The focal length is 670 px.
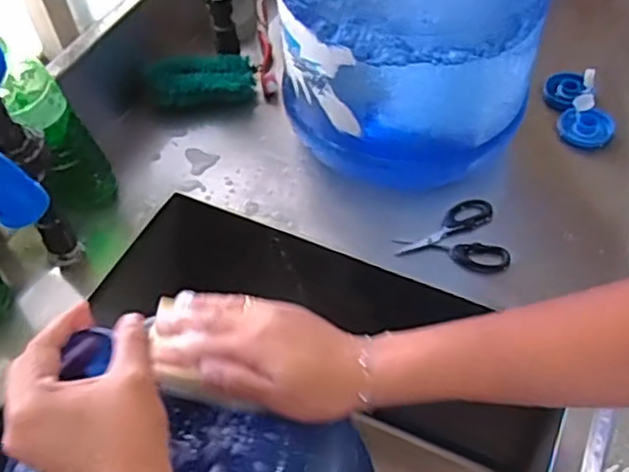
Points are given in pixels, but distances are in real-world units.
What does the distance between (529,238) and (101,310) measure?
0.441 metres

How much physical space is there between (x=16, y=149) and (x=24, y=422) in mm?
261

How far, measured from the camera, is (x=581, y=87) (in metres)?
0.758

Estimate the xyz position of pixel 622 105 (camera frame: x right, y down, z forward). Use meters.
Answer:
(0.357, -0.152, 0.768)

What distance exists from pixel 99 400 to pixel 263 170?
40.4cm

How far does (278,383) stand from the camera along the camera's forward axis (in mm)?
423

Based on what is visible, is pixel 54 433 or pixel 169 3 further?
pixel 169 3

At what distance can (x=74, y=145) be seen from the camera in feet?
2.133

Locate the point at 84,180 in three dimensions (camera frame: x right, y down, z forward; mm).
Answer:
(-228, -55, 680)

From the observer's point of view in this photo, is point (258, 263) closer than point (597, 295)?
No

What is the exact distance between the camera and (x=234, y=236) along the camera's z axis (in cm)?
71.3

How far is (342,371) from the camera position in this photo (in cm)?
42.6

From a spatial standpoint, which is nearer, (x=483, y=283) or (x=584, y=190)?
(x=483, y=283)

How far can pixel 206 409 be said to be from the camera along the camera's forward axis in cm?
46.0

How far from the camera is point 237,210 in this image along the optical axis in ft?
2.270

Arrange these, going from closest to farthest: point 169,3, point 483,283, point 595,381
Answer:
1. point 595,381
2. point 483,283
3. point 169,3

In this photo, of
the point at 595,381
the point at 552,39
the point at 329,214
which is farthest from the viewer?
the point at 552,39

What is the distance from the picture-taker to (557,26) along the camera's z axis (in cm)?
86.2

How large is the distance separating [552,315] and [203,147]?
0.452 m

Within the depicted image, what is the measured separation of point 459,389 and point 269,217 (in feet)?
1.015

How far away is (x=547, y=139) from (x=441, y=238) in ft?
0.631

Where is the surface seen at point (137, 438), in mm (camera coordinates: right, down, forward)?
(-92, 105, 354)

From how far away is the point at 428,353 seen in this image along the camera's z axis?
428 millimetres
